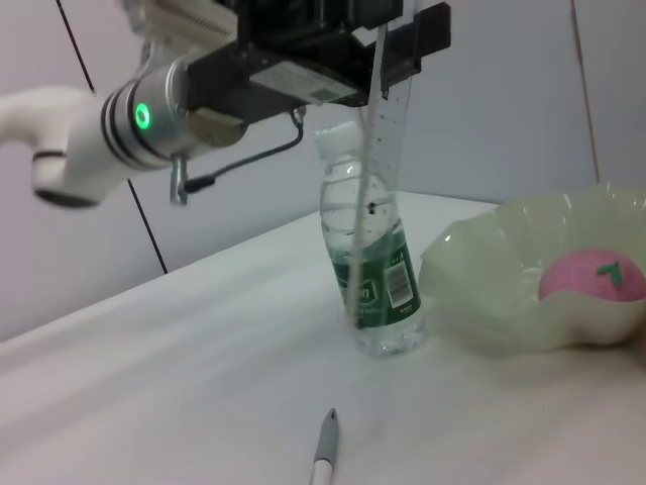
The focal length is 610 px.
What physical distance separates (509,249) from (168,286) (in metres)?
0.452

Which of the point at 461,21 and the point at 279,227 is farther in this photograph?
the point at 279,227

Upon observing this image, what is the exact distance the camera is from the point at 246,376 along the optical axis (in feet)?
1.665

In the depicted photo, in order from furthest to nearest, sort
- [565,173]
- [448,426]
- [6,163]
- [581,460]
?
[6,163] > [565,173] > [448,426] > [581,460]

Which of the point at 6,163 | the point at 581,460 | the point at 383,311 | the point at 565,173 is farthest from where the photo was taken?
the point at 6,163

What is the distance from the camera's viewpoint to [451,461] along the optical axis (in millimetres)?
347

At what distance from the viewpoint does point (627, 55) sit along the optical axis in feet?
1.734

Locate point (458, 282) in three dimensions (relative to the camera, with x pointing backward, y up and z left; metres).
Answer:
(-0.500, -0.031, -0.105)

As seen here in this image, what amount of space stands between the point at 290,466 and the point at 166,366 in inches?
9.05

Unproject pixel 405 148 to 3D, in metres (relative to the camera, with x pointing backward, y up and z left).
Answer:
(-0.869, 0.136, -0.107)

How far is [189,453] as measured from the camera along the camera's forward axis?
0.426m

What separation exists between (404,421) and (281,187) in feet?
1.901

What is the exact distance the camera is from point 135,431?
1.555ft

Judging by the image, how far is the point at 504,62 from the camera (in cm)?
64.9

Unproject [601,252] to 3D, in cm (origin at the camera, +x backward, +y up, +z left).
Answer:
(-41.0, -0.5, -18.0)

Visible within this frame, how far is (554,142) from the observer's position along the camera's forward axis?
63.3 centimetres

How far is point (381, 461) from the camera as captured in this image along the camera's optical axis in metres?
0.362

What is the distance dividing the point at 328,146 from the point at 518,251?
207 millimetres

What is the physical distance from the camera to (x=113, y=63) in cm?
80.1

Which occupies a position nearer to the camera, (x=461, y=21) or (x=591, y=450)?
(x=591, y=450)

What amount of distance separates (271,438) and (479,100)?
0.461 meters

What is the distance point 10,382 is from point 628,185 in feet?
2.104

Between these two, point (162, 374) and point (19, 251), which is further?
point (19, 251)
